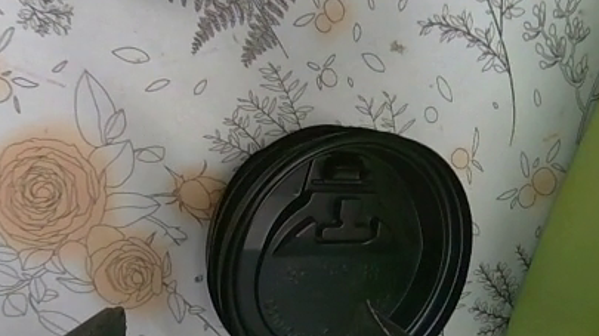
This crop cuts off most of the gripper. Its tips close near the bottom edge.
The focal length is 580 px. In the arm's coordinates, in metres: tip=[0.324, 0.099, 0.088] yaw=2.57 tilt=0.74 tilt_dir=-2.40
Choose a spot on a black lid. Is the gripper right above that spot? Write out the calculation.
Black lid: at (339, 218)
Going straight down, the gripper lands at: (204, 277)
Offset right in the picture: about 0.046 m
Offset up in the picture: about 0.020 m
Picture right, in the arm's axes = (cos(yaw), sin(yaw)) = (cos(2.57), sin(2.57)) = (-0.841, 0.541)
Picture up, in the arm's axes = (-sin(yaw), cos(yaw)) = (-0.541, -0.841)
Move = offset right * picture right + offset up * picture up = 0.046 * (-0.841, 0.541) + 0.020 * (-0.541, -0.841) = (-0.050, 0.008) m
Target = tip + move = (0.324, 0.099) + (-0.050, 0.008) = (0.274, 0.107) m
Length of the move = sqrt((-0.050)^2 + 0.008^2) = 0.051 m
Lined up (within 0.02 m)? 0.051 >= 0.02, so no
